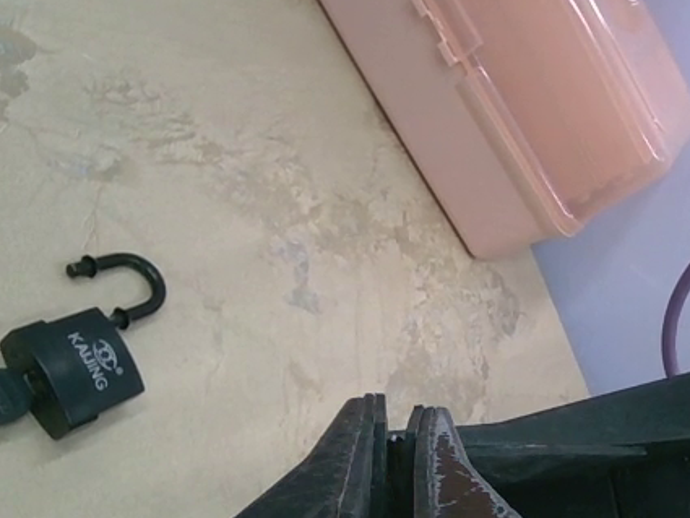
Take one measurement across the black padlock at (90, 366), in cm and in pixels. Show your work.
True size ≈ 5.6 cm
Opposite edges: (40, 322), (126, 398)
Size in the image = sqrt((126 - 40)^2 + (398 - 322)^2) = 115 px
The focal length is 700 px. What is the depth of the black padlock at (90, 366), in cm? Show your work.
Distance from the camera = focal length * true size / size in the image = 700 * 5.6 / 115 = 34.1 cm
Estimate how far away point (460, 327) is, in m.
0.64
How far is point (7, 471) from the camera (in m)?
0.33
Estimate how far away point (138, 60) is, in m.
0.47
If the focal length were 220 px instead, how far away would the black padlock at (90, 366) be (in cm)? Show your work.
Distance from the camera = focal length * true size / size in the image = 220 * 5.6 / 115 = 10.7 cm
